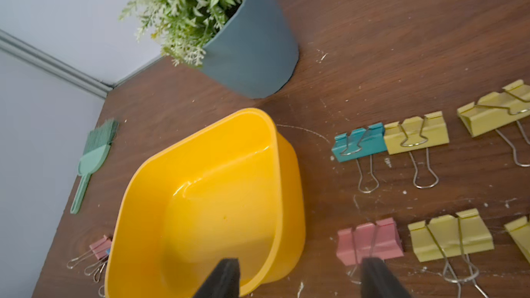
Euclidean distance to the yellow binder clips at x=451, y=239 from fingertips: 15.6 centimeters
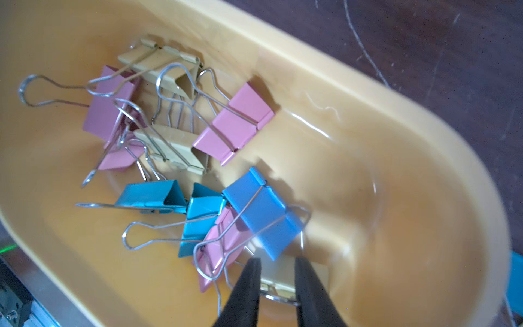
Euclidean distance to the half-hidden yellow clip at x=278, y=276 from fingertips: 2.7 centimeters
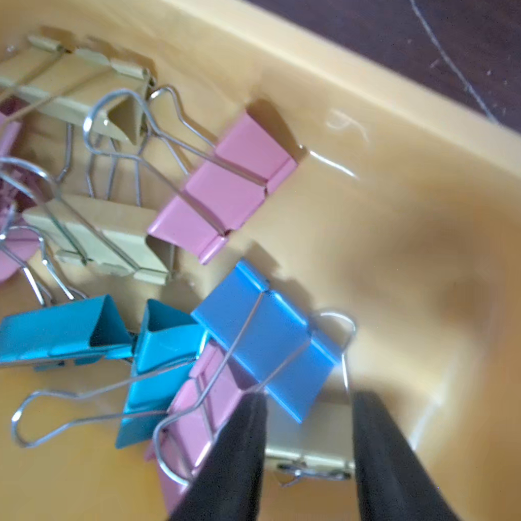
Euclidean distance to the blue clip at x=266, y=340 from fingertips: 3.5 centimeters
